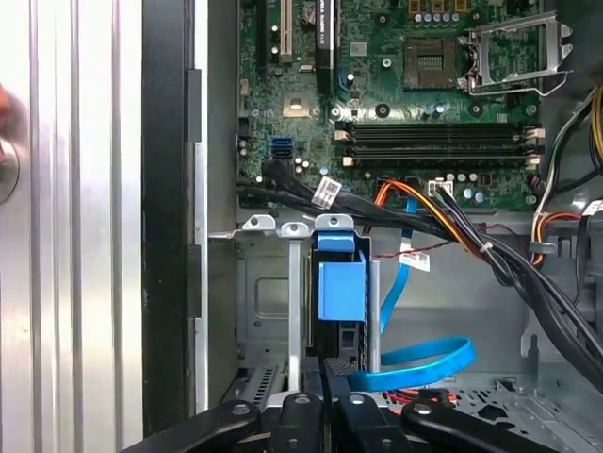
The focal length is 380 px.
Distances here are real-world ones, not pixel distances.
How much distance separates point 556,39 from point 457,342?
0.238m

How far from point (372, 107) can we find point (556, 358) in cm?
23.0

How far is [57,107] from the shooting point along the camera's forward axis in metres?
0.346

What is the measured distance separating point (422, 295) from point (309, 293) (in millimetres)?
181

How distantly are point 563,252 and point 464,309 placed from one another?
9.2 centimetres

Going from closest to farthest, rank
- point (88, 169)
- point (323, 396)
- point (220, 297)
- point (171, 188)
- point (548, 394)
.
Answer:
1. point (323, 396)
2. point (171, 188)
3. point (220, 297)
4. point (548, 394)
5. point (88, 169)

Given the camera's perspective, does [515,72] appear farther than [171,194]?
Yes

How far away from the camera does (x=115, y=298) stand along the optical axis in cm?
34.3

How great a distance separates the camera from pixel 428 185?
0.929 ft

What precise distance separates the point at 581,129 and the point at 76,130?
43.7cm

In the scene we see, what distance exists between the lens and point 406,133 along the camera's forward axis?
0.976 ft

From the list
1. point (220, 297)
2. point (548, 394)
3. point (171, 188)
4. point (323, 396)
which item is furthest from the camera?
point (548, 394)

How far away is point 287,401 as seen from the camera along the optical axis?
0.376 ft

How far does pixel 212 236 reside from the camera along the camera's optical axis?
6.70 inches

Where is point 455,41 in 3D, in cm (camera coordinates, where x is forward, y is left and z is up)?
(29.9, -12.6, 15.2)

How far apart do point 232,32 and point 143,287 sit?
8.95 inches

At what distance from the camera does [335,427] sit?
0.381 feet

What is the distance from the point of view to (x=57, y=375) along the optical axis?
34.7 cm

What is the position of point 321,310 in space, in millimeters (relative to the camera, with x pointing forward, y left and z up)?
(167, -10, -35)

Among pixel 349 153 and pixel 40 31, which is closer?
pixel 349 153

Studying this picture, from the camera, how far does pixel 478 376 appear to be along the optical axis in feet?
1.045

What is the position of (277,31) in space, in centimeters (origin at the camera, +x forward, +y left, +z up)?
(30.3, 1.8, 16.2)

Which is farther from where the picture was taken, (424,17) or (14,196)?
(14,196)
